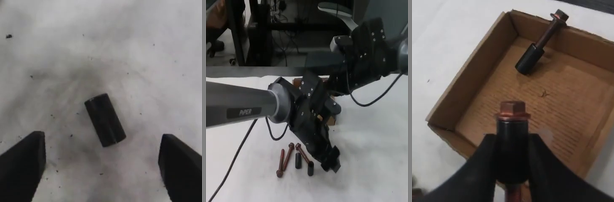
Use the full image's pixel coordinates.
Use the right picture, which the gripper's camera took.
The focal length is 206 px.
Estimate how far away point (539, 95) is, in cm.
23.4
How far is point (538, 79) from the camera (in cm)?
24.2
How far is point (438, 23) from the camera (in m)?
0.324
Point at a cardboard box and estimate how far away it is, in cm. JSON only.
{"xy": [473, 71], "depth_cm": 23.9}
